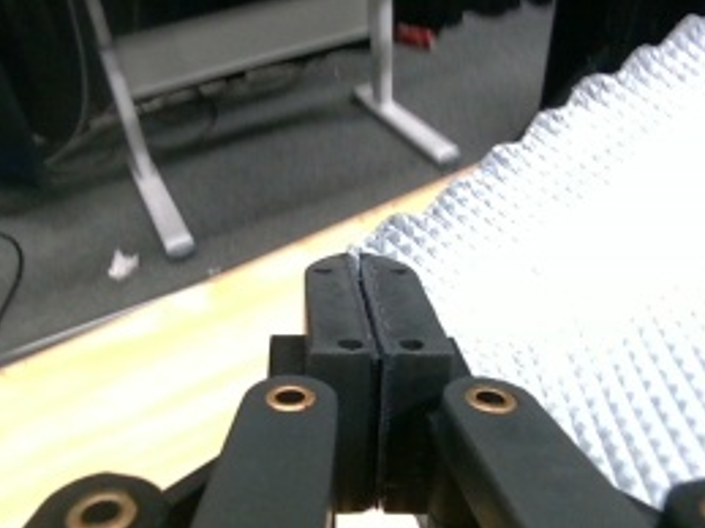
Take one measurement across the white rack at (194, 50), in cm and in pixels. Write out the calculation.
Physical span: about 76.4 cm
Edges: (117, 106), (390, 11)
Span in the image = sqrt((390 - 117)^2 + (106 - 11)^2) = 289 px
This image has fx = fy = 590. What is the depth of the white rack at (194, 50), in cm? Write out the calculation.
Distance from the camera = focal length * physical span / span in the image = 590 * 76.4 / 289 = 156.0 cm
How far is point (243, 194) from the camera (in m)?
1.554
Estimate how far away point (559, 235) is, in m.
0.155
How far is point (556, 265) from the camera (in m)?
0.149
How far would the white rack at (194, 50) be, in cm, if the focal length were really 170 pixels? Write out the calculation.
Distance from the camera = focal length * physical span / span in the image = 170 * 76.4 / 289 = 44.9 cm
